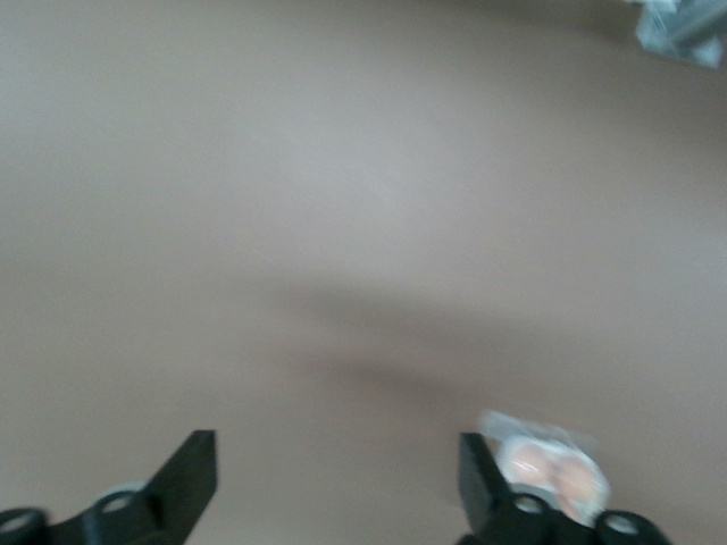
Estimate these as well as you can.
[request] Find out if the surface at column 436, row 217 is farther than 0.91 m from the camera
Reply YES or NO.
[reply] NO
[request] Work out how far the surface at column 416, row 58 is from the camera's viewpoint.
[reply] 0.434 m
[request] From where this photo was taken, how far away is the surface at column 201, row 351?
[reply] 0.486 m
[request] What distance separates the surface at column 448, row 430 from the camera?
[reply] 0.495 m
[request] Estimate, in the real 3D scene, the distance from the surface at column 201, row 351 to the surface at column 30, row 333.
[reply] 0.194 m
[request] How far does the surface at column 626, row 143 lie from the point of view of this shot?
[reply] 0.438 m
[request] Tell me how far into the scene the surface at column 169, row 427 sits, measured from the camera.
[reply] 0.501 m
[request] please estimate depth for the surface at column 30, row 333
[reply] 0.487 m
